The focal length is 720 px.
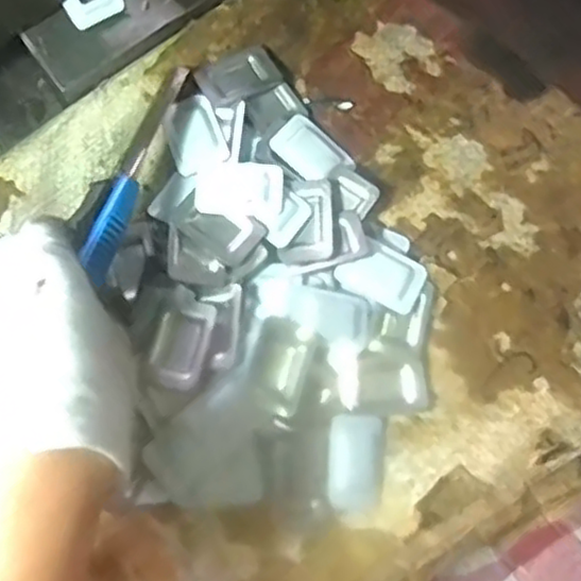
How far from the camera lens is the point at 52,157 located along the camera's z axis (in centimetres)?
34.6

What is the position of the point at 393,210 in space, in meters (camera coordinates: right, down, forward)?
(0.050, -0.039, 0.357)

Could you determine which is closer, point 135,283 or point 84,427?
point 84,427

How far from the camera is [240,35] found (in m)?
0.363

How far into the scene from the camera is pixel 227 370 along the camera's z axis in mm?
313

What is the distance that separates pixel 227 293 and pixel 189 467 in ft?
0.259

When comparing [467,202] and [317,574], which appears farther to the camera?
[467,202]

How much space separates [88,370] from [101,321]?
0.029 metres

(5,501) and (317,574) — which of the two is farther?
(317,574)

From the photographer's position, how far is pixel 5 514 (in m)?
0.214

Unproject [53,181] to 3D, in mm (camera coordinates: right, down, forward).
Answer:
(-114, -53, 344)

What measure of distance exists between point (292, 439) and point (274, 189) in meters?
0.115

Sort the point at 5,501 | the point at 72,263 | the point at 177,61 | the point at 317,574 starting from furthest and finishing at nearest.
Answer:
the point at 177,61
the point at 317,574
the point at 72,263
the point at 5,501

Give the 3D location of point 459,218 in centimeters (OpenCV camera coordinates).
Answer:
(8.3, -3.6, 35.9)

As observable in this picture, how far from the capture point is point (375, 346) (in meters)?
0.339

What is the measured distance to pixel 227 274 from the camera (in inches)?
12.97

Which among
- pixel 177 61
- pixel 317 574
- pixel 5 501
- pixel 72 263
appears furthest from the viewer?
pixel 177 61

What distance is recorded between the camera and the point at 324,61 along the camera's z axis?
0.373 m

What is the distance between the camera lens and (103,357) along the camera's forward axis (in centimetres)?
26.0

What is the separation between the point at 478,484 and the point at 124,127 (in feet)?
0.778

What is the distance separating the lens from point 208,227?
1.098ft

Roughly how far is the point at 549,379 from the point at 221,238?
0.169 meters

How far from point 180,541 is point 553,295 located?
21.1 centimetres
